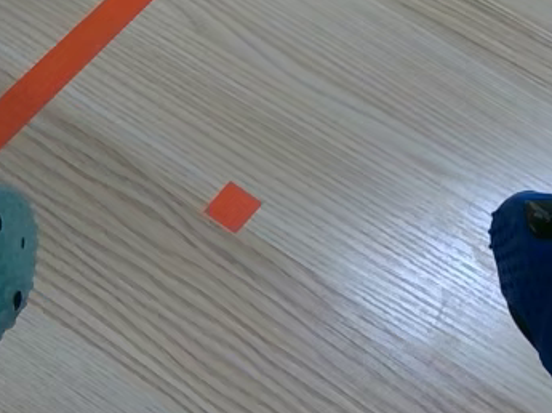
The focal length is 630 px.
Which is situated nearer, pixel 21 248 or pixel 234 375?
pixel 21 248

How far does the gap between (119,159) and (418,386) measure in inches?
6.98

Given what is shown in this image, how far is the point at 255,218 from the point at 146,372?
85 mm

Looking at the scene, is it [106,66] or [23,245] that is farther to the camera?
[106,66]

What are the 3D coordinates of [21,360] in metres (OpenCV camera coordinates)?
(-0.107, 0.065, 0.272)

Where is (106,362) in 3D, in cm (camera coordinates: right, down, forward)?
(-7.2, 6.7, 27.4)

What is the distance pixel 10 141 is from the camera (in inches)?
12.22

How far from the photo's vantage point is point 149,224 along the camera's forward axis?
299 millimetres

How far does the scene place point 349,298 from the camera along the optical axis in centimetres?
29.2

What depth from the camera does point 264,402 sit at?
0.272 meters

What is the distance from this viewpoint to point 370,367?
28.0 centimetres

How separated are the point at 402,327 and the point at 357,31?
16.8 cm

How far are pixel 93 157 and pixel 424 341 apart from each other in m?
0.181

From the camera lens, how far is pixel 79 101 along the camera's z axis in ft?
1.054

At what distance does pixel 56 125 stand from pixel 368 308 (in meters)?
0.176

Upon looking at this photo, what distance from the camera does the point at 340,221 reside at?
30.6 centimetres

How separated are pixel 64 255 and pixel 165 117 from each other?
8.4cm

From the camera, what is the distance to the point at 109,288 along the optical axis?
0.939 ft

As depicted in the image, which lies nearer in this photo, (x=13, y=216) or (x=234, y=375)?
(x=13, y=216)

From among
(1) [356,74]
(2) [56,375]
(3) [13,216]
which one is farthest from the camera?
(1) [356,74]

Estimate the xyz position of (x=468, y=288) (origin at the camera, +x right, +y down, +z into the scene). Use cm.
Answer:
(9.3, 4.0, 29.7)

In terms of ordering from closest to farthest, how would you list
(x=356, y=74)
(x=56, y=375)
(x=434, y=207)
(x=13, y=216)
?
(x=13, y=216), (x=56, y=375), (x=434, y=207), (x=356, y=74)

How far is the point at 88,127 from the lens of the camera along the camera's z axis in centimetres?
31.7
